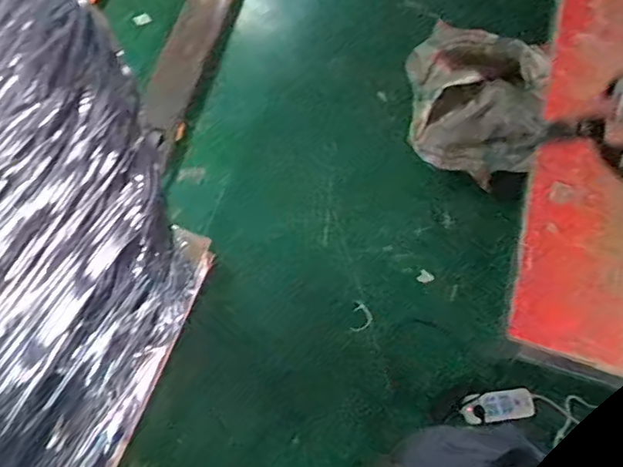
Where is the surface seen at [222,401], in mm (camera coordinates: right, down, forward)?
(-257, 486, 1646)

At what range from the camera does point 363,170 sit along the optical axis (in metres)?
1.907

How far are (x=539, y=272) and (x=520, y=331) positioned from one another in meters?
0.129

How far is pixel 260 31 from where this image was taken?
2385mm

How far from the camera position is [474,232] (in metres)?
1.847

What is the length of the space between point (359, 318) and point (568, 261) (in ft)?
2.594

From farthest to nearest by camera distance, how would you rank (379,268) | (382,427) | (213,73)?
(213,73) > (379,268) > (382,427)

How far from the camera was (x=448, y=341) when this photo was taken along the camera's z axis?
1.717m

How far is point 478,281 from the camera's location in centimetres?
179.6

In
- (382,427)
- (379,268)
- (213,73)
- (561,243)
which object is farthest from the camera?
(213,73)

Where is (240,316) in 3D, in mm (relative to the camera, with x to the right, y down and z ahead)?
(-219, 255, 1754)

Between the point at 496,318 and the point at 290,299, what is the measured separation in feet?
2.088

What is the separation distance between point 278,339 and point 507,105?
1.082m

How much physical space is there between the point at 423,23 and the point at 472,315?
1206mm

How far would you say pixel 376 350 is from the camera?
170.2 centimetres

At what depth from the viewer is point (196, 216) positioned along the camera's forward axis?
1.974 metres

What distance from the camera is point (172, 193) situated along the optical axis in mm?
1912

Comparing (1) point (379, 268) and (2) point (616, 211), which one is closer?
(2) point (616, 211)

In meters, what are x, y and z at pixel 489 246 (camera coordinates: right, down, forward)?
(0.572, 0.041, 1.834)

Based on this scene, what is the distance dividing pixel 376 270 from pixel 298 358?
0.376 meters

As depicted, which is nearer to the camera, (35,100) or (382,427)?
(35,100)

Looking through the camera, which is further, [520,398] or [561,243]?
[520,398]

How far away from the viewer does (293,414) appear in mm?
1646
